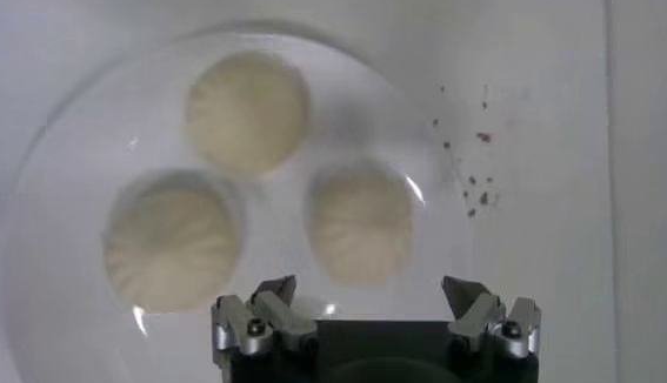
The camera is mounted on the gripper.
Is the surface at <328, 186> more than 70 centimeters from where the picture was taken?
no
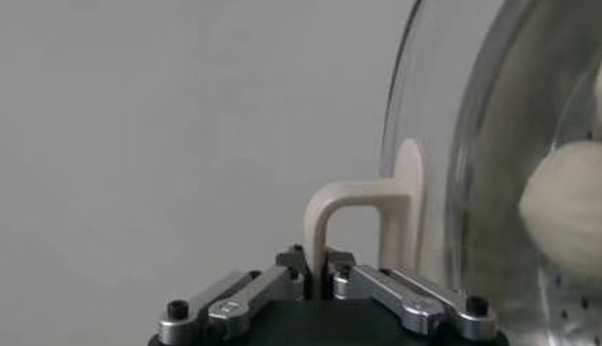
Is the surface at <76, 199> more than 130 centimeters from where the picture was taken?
no
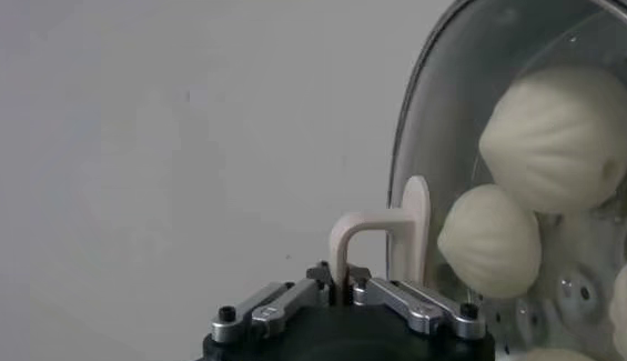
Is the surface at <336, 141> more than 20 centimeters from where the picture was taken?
yes
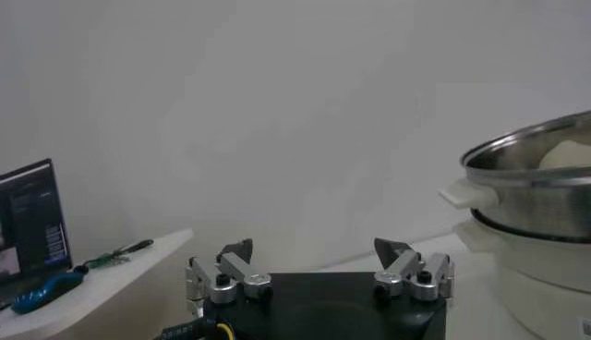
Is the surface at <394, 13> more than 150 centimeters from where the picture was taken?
no
